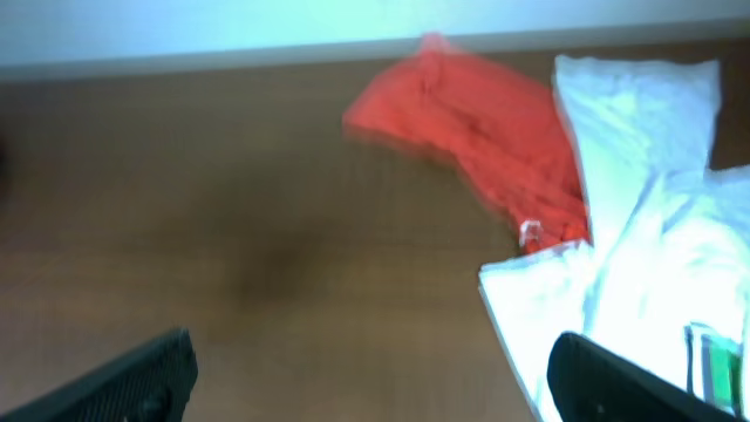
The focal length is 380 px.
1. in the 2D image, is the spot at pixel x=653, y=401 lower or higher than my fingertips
The spot at pixel x=653, y=401 is lower in the 2D image.
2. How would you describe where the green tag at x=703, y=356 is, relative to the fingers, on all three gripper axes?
The fingertips need to go 28.5 centimeters to the right, 17.9 centimeters down and 17.3 centimeters forward.
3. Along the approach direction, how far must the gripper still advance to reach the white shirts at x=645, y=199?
The white shirts at x=645, y=199 are 31.1 centimeters ahead.
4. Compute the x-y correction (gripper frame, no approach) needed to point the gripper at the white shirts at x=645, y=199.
To line the gripper up with the white shirts at x=645, y=199 in its own frame, it should move 29.7 centimeters to the right and 9.0 centimeters down.
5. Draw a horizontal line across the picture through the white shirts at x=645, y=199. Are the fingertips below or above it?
In the picture, the fingertips are below the white shirts at x=645, y=199.
